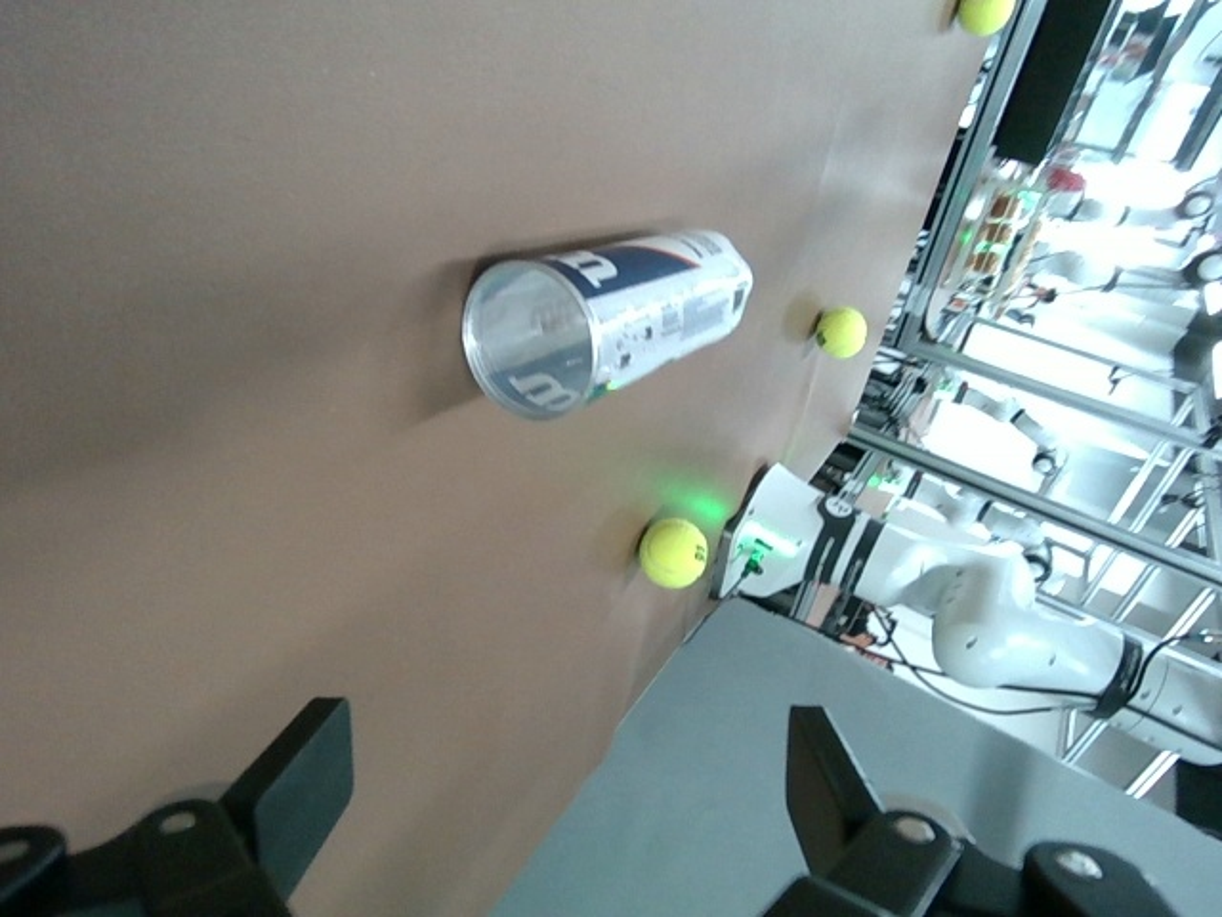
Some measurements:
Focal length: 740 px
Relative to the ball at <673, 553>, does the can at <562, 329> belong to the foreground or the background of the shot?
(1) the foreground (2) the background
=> 1
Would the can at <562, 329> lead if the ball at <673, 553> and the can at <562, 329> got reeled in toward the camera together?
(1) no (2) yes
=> 2
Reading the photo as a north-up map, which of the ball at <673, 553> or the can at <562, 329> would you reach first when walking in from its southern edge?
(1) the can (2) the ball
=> 2
